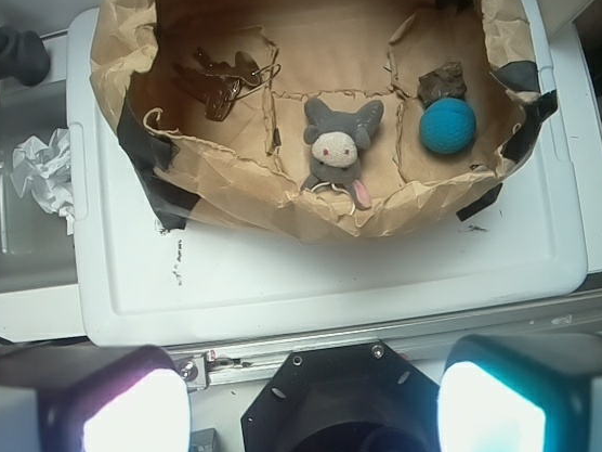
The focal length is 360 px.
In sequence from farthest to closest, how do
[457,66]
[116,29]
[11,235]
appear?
[11,235] → [457,66] → [116,29]

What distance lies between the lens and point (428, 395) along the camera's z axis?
248mm

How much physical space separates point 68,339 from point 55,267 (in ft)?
0.226

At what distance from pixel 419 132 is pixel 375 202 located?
0.219 ft

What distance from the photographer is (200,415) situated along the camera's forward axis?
0.278 meters

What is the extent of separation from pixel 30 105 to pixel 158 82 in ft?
0.442

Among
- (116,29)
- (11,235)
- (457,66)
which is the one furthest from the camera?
(11,235)

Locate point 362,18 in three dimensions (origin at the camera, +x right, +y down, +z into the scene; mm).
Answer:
(51, -172, 296)

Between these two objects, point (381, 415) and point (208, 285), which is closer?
point (381, 415)

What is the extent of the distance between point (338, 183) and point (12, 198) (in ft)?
1.002

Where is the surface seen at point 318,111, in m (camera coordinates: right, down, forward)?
(0.013, -0.086, 0.270)

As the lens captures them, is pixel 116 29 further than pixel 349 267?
No

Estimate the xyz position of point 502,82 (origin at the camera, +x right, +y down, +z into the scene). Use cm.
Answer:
(10.4, -7.4, 18.1)

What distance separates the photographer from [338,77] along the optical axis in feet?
0.966

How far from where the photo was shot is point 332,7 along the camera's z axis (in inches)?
11.64

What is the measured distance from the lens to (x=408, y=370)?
25.6 centimetres

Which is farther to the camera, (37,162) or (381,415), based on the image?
(37,162)

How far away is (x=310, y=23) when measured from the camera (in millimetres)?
298

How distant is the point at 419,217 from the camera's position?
168 millimetres

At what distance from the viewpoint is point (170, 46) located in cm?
29.3

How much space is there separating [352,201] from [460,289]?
10.9 cm

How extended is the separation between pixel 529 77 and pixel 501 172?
0.056 metres

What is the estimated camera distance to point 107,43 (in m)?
0.191
